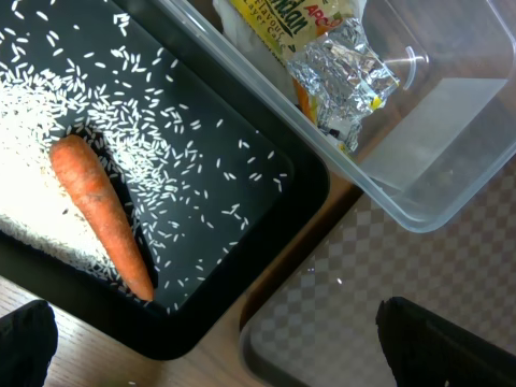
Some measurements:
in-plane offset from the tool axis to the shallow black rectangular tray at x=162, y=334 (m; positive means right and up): -0.041, -0.155
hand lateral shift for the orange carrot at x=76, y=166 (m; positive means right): -0.085
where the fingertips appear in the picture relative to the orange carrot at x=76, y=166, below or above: below
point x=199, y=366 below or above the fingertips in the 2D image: below
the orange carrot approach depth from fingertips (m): 0.133
